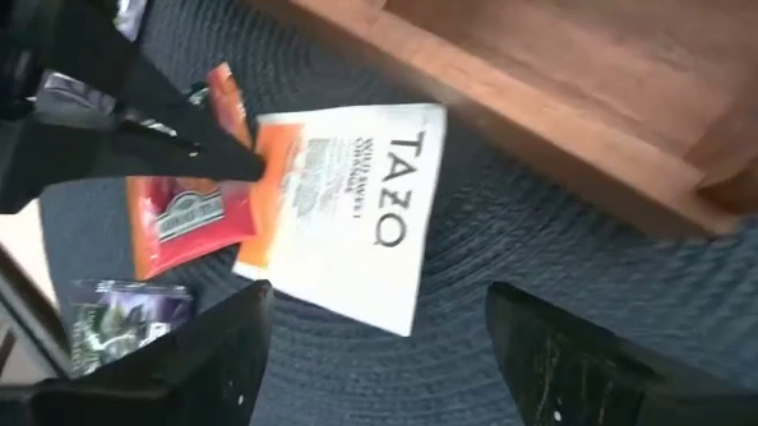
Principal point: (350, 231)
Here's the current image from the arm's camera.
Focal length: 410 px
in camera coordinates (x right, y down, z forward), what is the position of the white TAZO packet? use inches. -0.1, -0.5, 5.9
